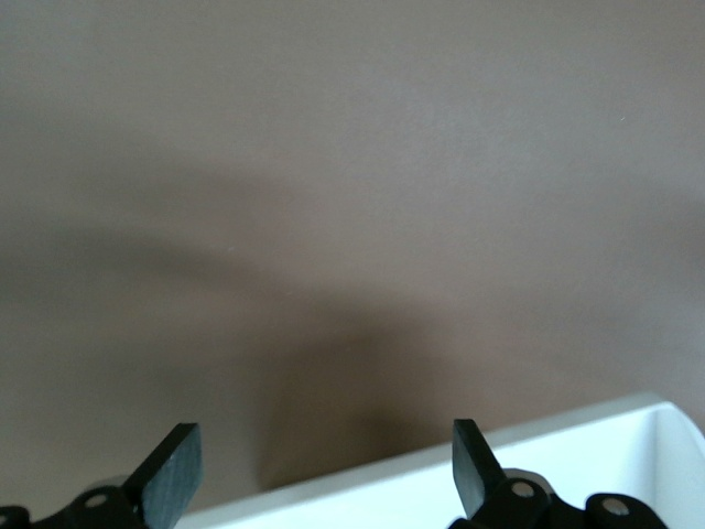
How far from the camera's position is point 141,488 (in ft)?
0.372

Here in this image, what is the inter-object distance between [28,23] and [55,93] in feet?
0.148

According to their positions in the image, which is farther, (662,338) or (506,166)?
(662,338)

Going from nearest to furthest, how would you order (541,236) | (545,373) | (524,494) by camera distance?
(524,494) → (541,236) → (545,373)

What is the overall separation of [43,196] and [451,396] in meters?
0.403

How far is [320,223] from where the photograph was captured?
36.7cm

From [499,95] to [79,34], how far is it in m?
0.322

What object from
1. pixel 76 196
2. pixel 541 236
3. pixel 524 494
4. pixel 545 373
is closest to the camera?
pixel 524 494

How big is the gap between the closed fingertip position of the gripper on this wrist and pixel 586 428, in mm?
208

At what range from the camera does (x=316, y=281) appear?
1.252 feet

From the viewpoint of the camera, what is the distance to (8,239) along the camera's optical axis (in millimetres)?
338

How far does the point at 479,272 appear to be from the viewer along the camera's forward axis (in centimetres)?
39.9

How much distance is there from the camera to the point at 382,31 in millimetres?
329

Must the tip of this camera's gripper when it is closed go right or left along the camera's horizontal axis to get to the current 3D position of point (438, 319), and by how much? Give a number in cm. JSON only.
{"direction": "right", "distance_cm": 8.9}

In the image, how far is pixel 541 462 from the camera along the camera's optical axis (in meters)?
0.280

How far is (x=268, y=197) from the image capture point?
35.5cm

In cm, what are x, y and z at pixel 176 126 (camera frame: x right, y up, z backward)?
(-13.9, 11.1, -32.9)

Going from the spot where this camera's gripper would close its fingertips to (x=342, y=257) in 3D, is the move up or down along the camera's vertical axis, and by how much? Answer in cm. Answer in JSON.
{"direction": "up", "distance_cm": 7.3}

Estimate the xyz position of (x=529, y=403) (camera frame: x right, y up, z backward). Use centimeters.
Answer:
(18.4, -14.3, -45.0)

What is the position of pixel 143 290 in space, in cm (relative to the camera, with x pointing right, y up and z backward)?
(-18.2, -1.8, -36.4)

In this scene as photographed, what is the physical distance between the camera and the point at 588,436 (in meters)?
0.287

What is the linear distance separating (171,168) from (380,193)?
17.1cm

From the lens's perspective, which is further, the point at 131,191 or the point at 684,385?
the point at 684,385

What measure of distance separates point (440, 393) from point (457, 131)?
25.4cm

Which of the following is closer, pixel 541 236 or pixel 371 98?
pixel 371 98

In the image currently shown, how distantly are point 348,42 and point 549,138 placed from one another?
18.9 centimetres

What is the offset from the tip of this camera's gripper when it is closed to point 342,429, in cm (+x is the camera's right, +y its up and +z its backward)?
(-0.4, -10.0, -26.7)
